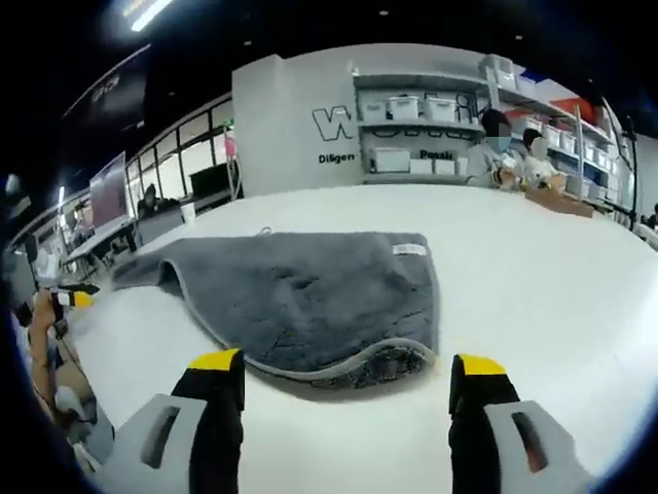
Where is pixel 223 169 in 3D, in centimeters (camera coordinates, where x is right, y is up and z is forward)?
(-196.2, 146.7, 307.0)

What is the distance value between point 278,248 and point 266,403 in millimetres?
283

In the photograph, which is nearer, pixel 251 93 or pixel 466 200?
pixel 466 200

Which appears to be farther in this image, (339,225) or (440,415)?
(339,225)

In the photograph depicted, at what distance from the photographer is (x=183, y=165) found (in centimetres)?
342.1

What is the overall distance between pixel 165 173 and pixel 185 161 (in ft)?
2.826

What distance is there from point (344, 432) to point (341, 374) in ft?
0.142

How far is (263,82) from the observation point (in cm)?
212.6

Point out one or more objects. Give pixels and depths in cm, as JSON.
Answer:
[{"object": "small white label", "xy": [408, 248], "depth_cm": 33.2}]

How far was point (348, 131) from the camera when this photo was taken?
241.2cm

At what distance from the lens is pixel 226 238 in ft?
1.599

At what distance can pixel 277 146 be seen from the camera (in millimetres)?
2583

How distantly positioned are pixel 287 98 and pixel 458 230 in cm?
290.4

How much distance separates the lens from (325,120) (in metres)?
2.386

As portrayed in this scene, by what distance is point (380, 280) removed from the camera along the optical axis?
25.7cm

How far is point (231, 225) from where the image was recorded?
24.77 inches

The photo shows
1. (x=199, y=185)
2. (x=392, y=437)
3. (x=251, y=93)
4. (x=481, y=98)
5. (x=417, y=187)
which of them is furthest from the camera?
(x=199, y=185)

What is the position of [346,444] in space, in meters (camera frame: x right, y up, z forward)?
(0.004, -0.119, 0.100)
